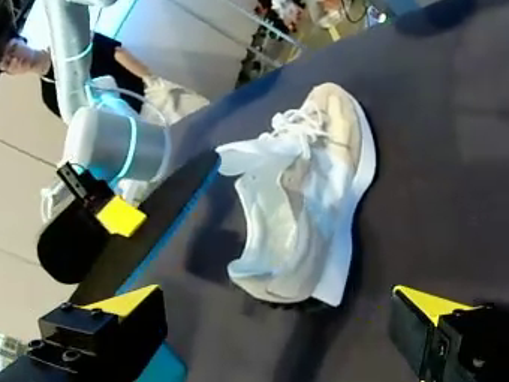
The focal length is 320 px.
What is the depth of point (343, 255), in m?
0.331
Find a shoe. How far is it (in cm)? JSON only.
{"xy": [306, 171], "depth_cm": 31.8}
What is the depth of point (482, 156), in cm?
26.7
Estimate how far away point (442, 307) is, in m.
0.085
